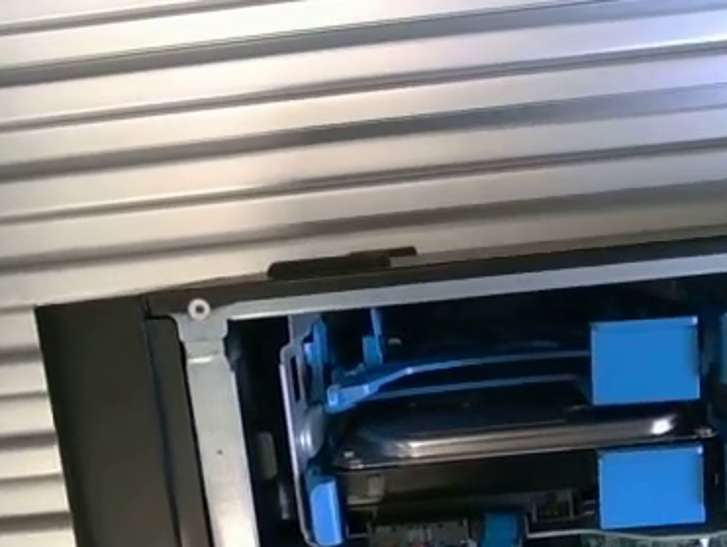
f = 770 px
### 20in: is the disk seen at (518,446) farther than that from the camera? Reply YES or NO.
NO

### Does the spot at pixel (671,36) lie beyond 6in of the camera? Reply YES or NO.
YES

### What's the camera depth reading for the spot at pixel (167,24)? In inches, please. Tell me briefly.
About 14.0in from the camera.

